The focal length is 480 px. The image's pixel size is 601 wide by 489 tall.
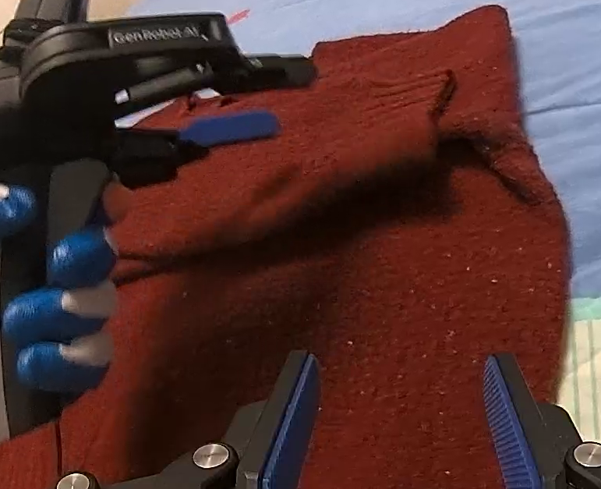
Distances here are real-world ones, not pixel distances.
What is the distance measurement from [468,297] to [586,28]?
0.277m

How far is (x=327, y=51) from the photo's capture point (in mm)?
427

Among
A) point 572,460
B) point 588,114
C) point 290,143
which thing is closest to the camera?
point 572,460

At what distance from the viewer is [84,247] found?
0.184 metres

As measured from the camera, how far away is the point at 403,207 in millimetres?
265

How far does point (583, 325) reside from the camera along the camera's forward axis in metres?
0.188

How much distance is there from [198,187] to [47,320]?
0.636 feet

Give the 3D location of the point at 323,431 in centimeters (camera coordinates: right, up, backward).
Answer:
(0.8, -8.6, -21.1)

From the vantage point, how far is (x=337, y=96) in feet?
1.109

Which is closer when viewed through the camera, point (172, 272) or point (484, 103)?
point (484, 103)

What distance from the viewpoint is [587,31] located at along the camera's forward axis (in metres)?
0.316

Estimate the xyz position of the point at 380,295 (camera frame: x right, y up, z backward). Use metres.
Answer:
(0.039, -0.025, -0.237)

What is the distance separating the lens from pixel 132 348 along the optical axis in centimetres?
30.1

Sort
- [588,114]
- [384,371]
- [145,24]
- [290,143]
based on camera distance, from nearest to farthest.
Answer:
[145,24], [384,371], [588,114], [290,143]

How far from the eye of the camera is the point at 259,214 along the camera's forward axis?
0.301 metres

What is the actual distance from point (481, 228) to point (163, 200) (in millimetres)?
244

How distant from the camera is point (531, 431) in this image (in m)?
0.078

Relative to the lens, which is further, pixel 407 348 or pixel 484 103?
pixel 484 103

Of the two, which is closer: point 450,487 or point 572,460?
point 572,460

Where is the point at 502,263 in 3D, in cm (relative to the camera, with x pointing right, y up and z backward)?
(9.5, -0.9, -21.4)

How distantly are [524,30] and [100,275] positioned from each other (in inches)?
14.56

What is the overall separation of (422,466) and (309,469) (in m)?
0.053

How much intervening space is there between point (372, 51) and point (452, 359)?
11.21 inches
